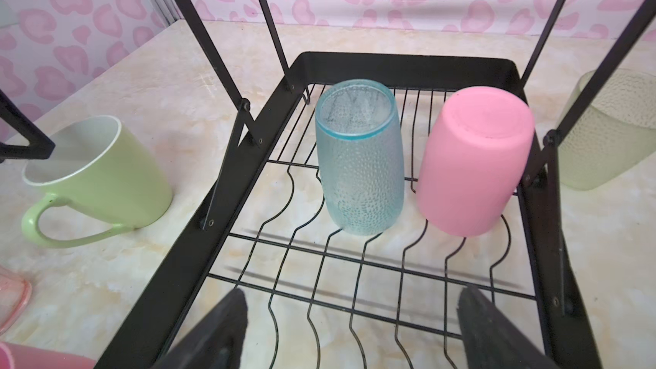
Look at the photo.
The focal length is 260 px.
Which side border of the image, right or left, has less space between it and the pink tumbler seen at (474, 167)? -> Right.
Working left-to-right across the frame, which of the teal tumbler seen at (358, 159) and the pink tumbler seen at (474, 167) gets handled last, the teal tumbler seen at (358, 159) or the pink tumbler seen at (474, 167)? -> The pink tumbler.
